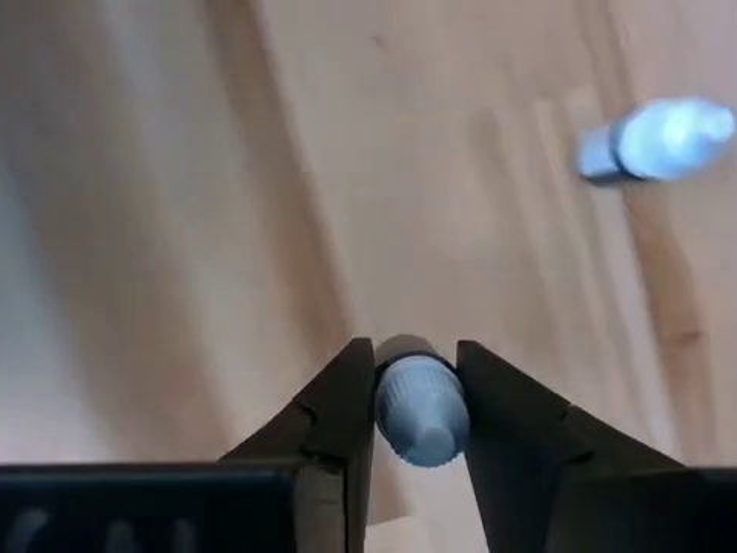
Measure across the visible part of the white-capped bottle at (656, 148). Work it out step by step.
Actual size: about 1.8 cm
Opposite edges: (656, 100), (657, 180)
Size in pixels = sqrt((657 - 656)^2 + (180 - 100)^2) = 80 px
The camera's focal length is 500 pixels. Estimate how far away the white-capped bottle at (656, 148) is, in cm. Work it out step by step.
Distance from the camera = focal length * actual size / size in pixels = 500 * 1.8 / 80 = 11.2 cm
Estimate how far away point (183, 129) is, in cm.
14.3
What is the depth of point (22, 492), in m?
0.034
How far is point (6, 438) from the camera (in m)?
0.149
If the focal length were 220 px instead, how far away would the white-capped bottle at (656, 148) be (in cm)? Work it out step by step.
Distance from the camera = focal length * actual size / size in pixels = 220 * 1.8 / 80 = 5.0 cm
